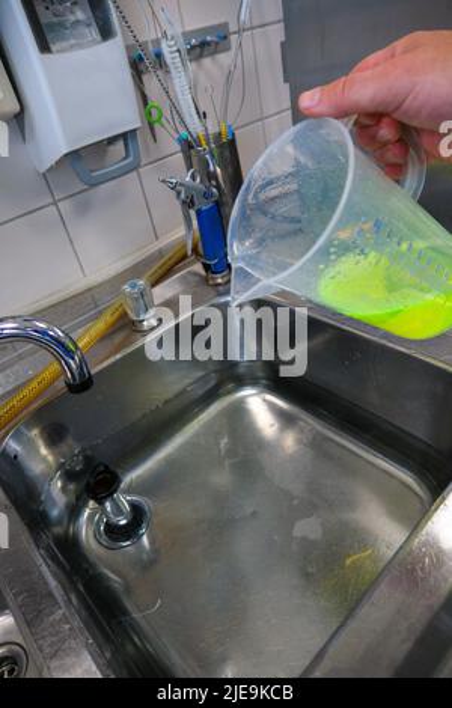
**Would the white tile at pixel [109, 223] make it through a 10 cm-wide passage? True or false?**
false

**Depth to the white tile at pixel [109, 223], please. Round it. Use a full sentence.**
From the viewpoint of this photo, the white tile at pixel [109, 223] is 105 cm away.

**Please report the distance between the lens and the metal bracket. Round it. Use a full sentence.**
The camera sees the metal bracket at a depth of 103 cm.

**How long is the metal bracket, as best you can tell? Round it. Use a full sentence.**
Based on the photo, the length of the metal bracket is estimated at 19 cm.

